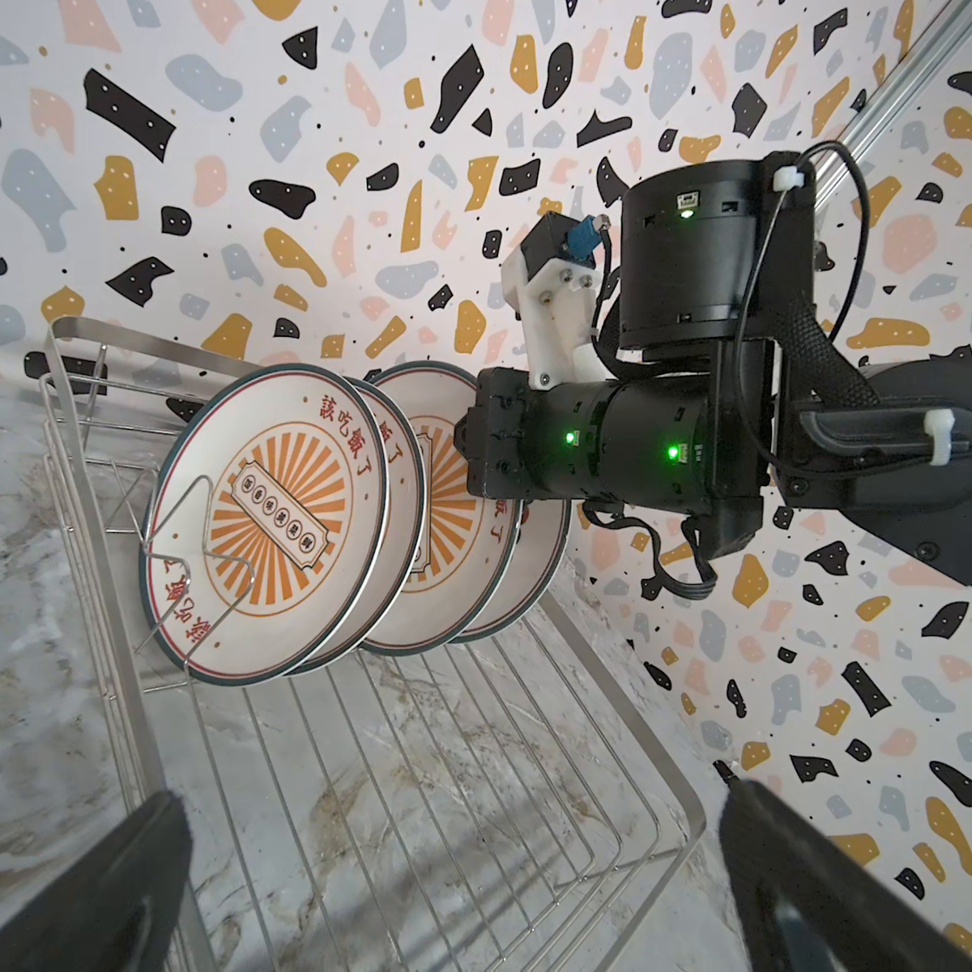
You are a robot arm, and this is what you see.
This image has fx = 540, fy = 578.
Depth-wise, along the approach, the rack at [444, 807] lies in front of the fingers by 181 mm.
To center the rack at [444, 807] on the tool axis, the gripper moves 7 mm left and 250 mm down.
